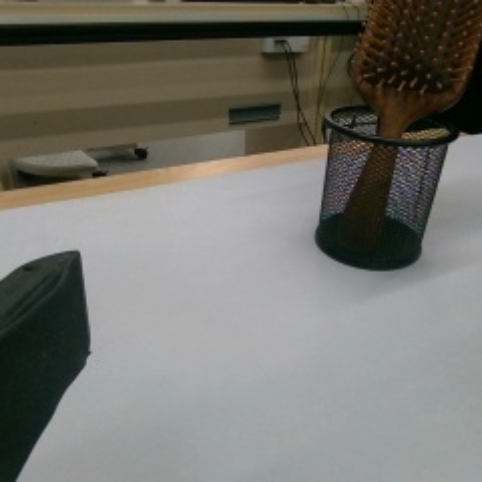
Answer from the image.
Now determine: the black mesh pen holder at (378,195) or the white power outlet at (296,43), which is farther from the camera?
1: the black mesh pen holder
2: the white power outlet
2
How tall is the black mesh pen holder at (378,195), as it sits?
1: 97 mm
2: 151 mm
1
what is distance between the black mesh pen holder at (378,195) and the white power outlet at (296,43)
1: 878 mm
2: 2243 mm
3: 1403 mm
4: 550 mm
3
